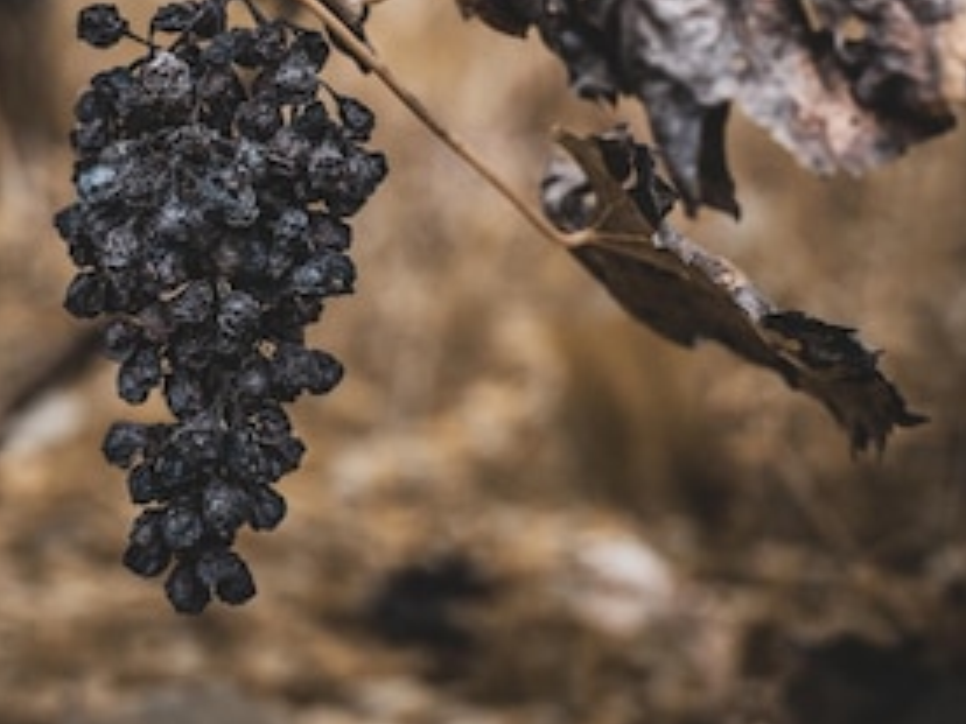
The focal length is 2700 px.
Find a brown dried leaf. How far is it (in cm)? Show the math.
Pixel: (705, 285)
Edges: (551, 169), (894, 428)
Size in the image = √((894 - 551)² + (428 - 169)²) = 430 px
Physical size ≈ 8.3 cm
Distance from the camera = focal length · physical size / size in the image = 2700 · 8.3 / 430 = 52.1 cm
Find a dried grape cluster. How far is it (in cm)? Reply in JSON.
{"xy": [211, 267], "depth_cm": 47.8}
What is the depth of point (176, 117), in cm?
48.0
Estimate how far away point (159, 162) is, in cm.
47.8
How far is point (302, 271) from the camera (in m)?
0.478
